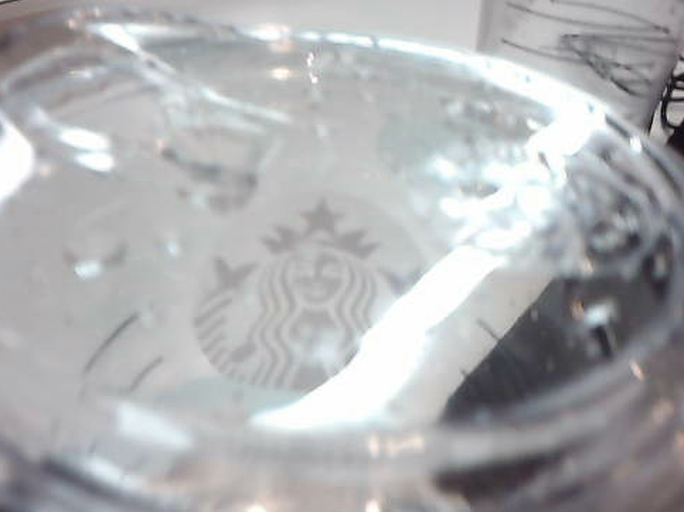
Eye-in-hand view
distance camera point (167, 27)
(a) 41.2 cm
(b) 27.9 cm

(a)

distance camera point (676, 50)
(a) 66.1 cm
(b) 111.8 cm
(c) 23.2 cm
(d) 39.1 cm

(c)

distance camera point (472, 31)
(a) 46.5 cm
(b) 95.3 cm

(a)

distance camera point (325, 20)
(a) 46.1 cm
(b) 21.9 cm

(a)

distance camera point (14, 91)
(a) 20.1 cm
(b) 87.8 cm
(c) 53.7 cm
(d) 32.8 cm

(d)

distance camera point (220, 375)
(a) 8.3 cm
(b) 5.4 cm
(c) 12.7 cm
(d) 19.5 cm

(d)

